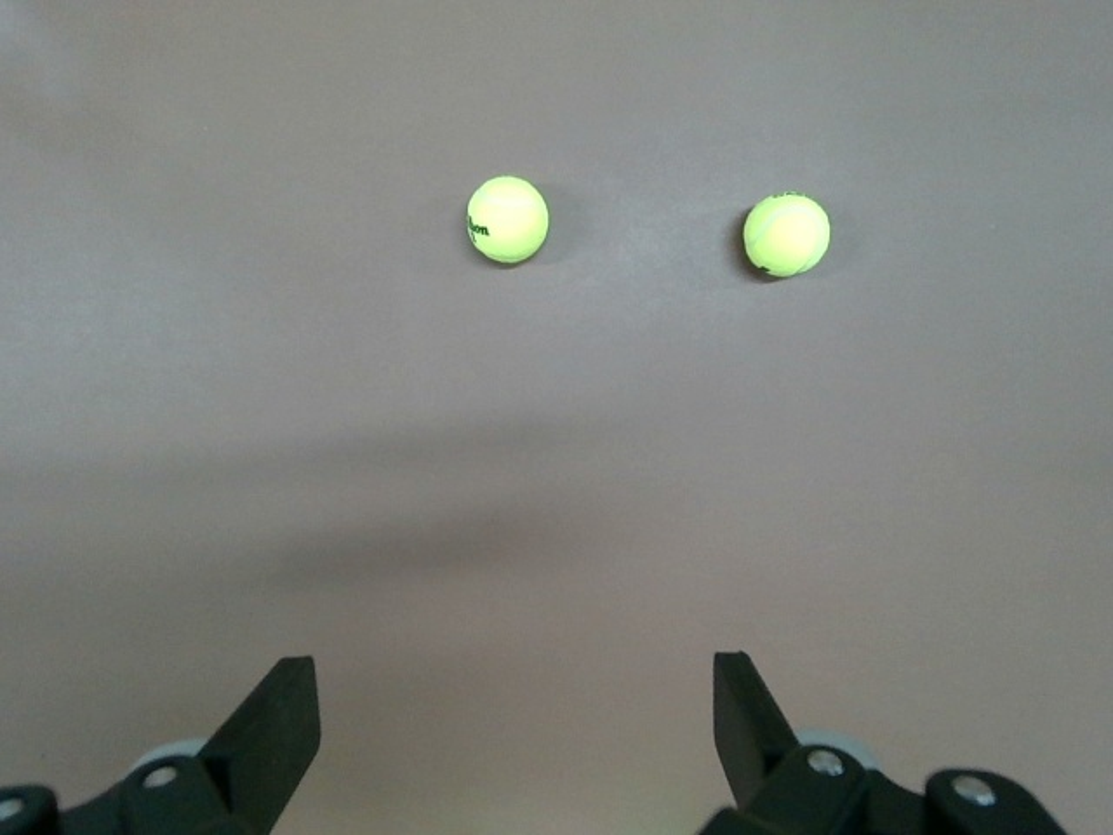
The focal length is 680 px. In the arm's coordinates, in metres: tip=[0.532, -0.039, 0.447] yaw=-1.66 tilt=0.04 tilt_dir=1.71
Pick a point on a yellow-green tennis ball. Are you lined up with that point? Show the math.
Yellow-green tennis ball: pixel (508, 213)
Where the gripper would land: (563, 424)
Gap right in the picture ≈ -0.041 m
Gap up in the picture ≈ 0.177 m
Picture right, in the arm's axes = (cos(yaw), sin(yaw)) = (cos(-1.66), sin(-1.66)) = (-0.089, -0.996)
Picture up, in the arm's axes = (-sin(yaw), cos(yaw)) = (0.996, -0.089)
Move = gap right × picture right + gap up × picture up = -0.041 × (-0.089, -0.996) + 0.177 × (0.996, -0.089) = (0.180, 0.025) m
Target = tip + move = (0.532, -0.039) + (0.180, 0.025) = (0.712, -0.014) m
Length of the move = √(0.180² + 0.025²) = 0.182 m
Lined up (within 0.02 m)? 0.182 ≥ 0.02, so no
